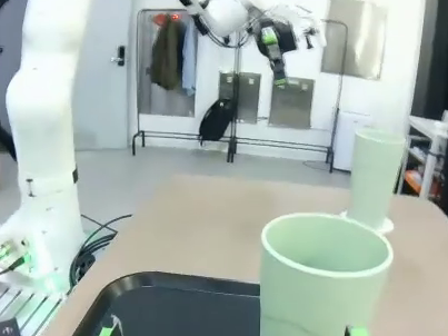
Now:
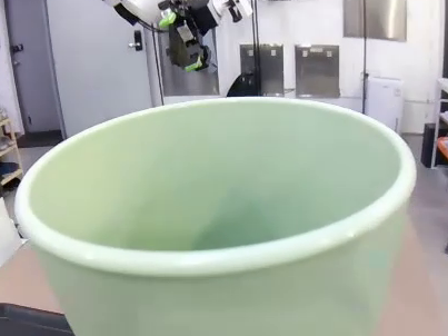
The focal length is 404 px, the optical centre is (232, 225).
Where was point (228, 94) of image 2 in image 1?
[204, 117]
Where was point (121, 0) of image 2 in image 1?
[203, 10]
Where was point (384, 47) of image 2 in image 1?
[357, 84]
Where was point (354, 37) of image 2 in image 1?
[330, 72]
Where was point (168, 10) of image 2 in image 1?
[269, 28]
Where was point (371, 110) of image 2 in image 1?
[340, 143]
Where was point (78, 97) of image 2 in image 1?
hidden
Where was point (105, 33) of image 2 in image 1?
[88, 46]
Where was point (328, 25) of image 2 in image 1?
[306, 59]
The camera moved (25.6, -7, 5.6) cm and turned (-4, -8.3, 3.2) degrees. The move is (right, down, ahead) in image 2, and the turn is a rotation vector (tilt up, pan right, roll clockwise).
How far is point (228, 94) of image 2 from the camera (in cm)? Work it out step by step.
Match in image 1: (204, 117)
Lens distortion: too large to triangulate
Depth ≈ 368.5 cm
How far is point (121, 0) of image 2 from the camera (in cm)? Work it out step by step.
Match in image 1: (203, 10)
Lens distortion: too large to triangulate
Depth ≈ 74.7 cm
